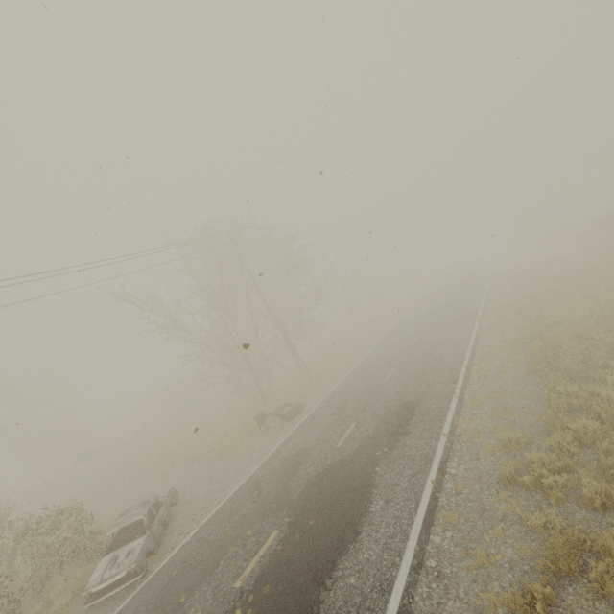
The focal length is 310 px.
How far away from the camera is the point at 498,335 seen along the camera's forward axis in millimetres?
15203

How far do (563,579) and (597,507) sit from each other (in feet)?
4.85

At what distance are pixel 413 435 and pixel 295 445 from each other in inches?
200

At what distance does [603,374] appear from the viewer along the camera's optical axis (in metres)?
8.63

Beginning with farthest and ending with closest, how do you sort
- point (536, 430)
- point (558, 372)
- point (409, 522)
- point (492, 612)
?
1. point (558, 372)
2. point (536, 430)
3. point (409, 522)
4. point (492, 612)

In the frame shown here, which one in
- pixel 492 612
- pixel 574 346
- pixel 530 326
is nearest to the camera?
pixel 492 612

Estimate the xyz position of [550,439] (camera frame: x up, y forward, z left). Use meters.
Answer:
(-3.07, 7.09, -5.62)

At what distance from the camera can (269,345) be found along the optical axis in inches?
880

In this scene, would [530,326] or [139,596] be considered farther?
[530,326]

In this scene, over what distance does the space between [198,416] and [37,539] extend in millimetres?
15202

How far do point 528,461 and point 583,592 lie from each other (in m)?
2.79

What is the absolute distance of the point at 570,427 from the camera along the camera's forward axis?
707 centimetres

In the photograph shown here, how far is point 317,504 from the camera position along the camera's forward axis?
8.47 metres

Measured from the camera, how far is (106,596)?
861 centimetres

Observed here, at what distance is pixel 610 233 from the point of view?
82.7 ft

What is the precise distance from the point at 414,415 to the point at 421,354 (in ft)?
20.5

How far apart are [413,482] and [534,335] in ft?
31.9

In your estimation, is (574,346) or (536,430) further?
(574,346)

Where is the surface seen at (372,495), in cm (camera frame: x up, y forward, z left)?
(-487, 794, -170)

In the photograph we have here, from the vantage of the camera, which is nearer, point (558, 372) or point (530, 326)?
point (558, 372)
